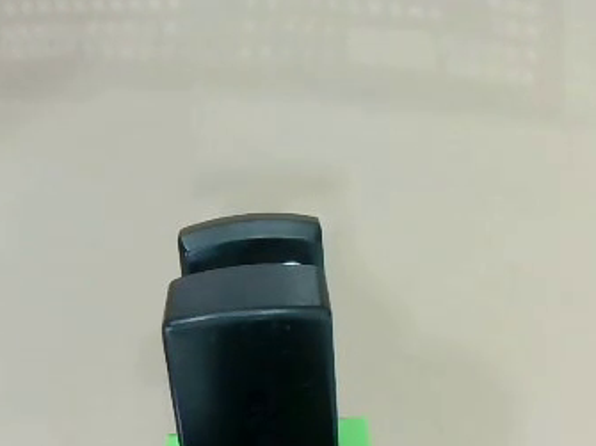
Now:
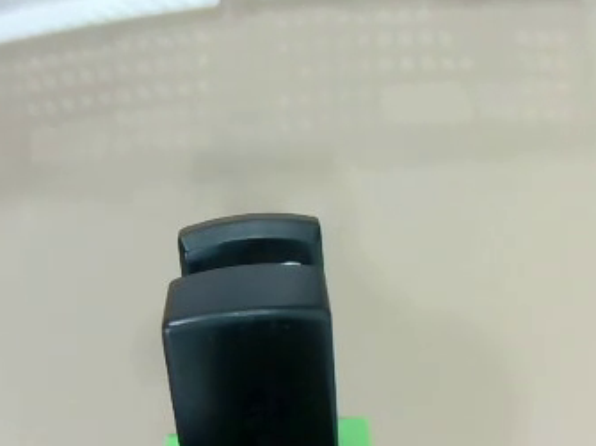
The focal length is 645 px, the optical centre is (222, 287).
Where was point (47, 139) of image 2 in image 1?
[19, 37]
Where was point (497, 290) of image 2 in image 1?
[437, 244]
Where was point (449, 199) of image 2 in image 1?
[399, 145]
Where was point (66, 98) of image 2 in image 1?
[44, 1]
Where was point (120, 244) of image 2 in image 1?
[70, 145]
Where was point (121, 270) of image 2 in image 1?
[68, 171]
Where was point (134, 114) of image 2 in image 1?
[104, 23]
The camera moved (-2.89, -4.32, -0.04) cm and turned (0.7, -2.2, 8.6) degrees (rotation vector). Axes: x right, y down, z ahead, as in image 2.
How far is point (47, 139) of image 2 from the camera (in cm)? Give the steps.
Match in image 1: (19, 37)
Lens distortion: too large to triangulate
Estimated depth ~ 38.8 cm
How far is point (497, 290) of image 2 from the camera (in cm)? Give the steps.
Match in image 1: (437, 244)
Lens distortion: too large to triangulate
Estimated depth ~ 36.5 cm
